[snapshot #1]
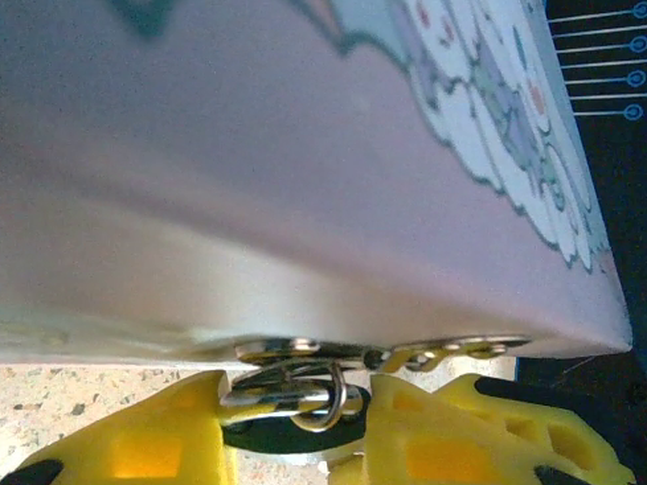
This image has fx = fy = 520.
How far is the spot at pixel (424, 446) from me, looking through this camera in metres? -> ~0.071 metres
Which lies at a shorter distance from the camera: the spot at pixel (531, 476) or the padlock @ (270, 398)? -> the spot at pixel (531, 476)
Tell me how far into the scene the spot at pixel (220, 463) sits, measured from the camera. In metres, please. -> ~0.073 metres
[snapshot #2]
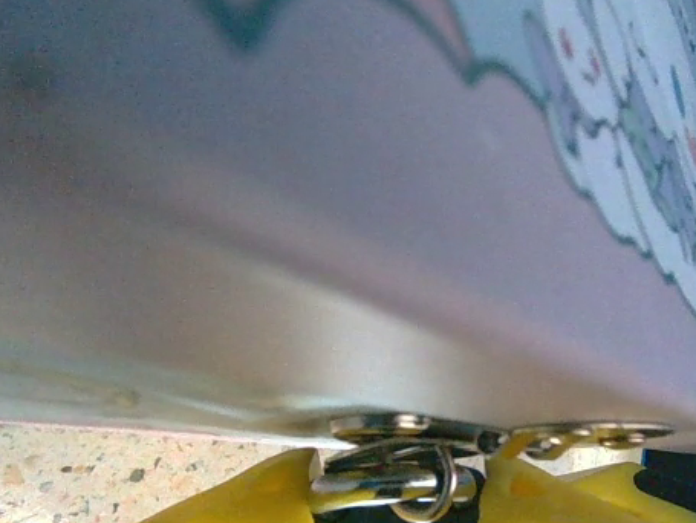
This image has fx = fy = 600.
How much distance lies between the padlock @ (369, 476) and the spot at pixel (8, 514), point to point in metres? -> ~0.080 metres
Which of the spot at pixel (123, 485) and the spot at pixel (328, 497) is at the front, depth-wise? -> the spot at pixel (328, 497)
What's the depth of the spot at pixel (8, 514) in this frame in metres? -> ~0.118 metres
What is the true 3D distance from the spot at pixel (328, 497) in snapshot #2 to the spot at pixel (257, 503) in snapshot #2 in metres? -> ~0.009 metres
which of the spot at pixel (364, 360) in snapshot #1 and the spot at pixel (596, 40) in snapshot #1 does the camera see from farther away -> the spot at pixel (596, 40) in snapshot #1
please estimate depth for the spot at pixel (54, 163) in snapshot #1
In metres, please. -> ~0.031 metres
